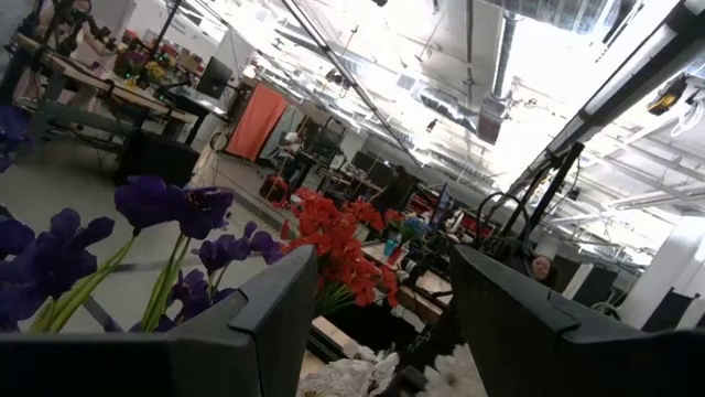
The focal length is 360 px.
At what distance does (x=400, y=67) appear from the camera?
4840 millimetres

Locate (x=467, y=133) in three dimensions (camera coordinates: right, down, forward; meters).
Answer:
(1.572, -0.940, 4.962)

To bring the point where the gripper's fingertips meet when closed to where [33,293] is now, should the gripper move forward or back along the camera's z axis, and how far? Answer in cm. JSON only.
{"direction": "forward", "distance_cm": 4.6}

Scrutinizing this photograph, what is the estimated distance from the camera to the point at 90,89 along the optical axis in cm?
303.6

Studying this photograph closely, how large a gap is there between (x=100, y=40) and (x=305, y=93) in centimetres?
273.5

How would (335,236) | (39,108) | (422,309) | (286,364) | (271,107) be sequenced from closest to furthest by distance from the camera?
(286,364), (335,236), (422,309), (39,108), (271,107)

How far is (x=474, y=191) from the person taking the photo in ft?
16.501

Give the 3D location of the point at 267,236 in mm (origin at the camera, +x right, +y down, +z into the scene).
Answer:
(-60, 24, 245)

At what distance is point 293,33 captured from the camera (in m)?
5.095

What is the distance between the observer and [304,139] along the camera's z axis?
5.403 meters

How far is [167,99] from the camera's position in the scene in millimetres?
3555

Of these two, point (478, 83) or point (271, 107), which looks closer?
point (478, 83)

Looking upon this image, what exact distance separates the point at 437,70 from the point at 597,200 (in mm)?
2584

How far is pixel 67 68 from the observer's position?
8.795 feet

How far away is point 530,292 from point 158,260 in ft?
9.355

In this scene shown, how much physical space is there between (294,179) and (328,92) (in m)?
1.396

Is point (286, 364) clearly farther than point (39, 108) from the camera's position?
No

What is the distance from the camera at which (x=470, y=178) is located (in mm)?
5039

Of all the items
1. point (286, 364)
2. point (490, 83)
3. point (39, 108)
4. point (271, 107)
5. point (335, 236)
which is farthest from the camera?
point (271, 107)

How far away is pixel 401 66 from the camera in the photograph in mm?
4804

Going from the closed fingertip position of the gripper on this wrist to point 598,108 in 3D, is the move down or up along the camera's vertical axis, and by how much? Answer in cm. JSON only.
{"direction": "up", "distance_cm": 56.7}

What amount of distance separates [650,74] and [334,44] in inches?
158.19

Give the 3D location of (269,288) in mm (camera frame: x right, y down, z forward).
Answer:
(-18, 18, 75)

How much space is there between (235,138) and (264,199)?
102.4 centimetres

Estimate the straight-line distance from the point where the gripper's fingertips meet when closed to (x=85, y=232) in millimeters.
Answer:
147

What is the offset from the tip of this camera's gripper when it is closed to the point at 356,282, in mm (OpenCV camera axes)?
(-8, 99, 410)

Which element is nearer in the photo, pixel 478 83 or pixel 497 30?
pixel 497 30
